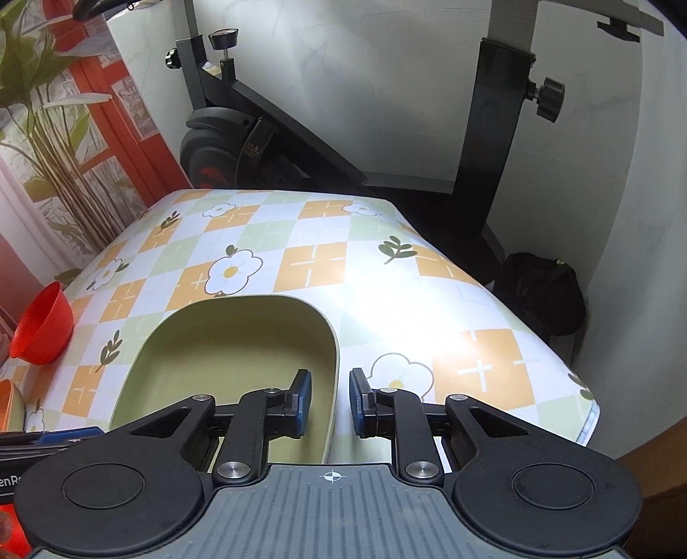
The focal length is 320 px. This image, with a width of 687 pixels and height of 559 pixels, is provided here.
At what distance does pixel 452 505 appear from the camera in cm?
4.6

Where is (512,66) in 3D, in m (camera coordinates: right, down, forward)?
(0.203, -0.256, 0.239)

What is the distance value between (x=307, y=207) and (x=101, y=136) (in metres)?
0.485

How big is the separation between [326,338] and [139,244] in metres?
0.345

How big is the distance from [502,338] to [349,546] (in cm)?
16.9

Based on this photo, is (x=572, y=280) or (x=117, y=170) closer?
(x=117, y=170)

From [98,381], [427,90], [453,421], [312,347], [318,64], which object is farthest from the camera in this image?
[318,64]

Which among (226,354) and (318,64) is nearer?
(226,354)

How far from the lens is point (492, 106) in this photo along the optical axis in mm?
295

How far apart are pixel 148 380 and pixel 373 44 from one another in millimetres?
750

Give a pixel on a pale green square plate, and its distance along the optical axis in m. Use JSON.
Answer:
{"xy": [236, 344], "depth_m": 0.199}

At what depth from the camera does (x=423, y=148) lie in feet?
2.280

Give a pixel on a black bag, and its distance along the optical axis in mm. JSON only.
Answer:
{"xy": [541, 293], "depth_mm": 614}

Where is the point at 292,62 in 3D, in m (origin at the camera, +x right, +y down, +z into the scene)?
(-0.095, -0.629, 0.679)

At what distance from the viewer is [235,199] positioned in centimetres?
40.2

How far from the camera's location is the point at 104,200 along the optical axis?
20.16 inches

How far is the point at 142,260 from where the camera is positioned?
350 mm

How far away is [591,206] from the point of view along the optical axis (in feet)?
1.685

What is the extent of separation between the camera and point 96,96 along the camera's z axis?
40.2 centimetres

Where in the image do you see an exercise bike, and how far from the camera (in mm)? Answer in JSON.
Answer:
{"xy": [241, 142], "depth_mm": 575}
